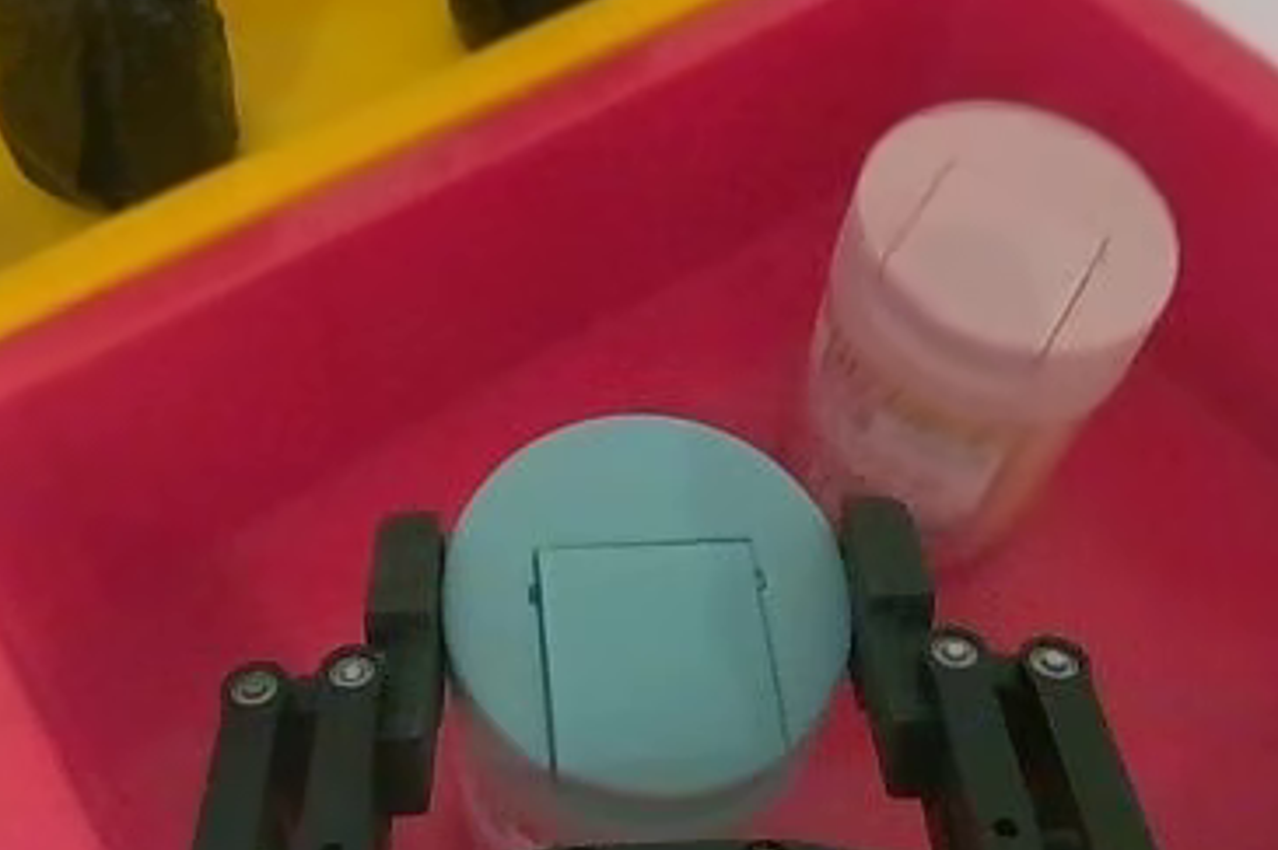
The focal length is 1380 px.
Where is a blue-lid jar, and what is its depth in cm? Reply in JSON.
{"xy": [639, 585], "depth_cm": 15.5}
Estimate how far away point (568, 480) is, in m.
0.16
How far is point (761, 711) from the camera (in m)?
0.15
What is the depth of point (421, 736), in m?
0.14
